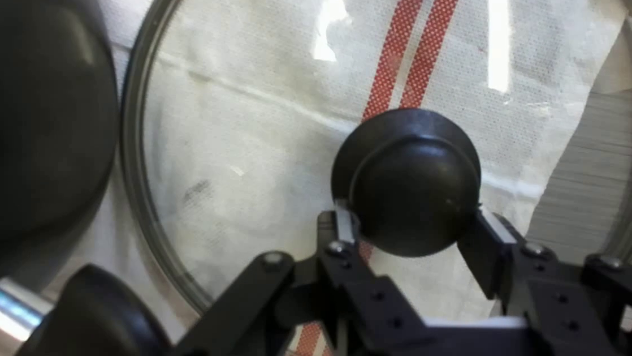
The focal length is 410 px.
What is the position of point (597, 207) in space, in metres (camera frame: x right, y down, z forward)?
(0.143, 0.015, 0.206)

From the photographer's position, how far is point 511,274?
0.122 metres

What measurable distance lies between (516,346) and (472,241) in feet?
0.224

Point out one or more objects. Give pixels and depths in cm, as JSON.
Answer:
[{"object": "lid", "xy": [307, 129], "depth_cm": 20.1}]

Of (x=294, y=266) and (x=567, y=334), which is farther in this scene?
(x=294, y=266)

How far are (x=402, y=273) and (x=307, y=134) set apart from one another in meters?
0.091

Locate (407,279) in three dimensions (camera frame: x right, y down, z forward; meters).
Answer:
(0.050, 0.055, 0.222)

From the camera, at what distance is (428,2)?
182 millimetres

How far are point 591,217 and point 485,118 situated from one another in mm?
78

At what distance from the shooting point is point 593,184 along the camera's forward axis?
0.202 metres

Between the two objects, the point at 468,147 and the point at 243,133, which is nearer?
the point at 468,147

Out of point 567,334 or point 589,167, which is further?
point 589,167

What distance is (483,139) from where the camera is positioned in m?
0.198

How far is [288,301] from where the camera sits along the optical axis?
0.113m

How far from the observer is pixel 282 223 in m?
0.216

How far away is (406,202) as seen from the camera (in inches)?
5.87

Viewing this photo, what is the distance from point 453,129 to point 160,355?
12.5 cm

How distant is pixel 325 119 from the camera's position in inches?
7.86
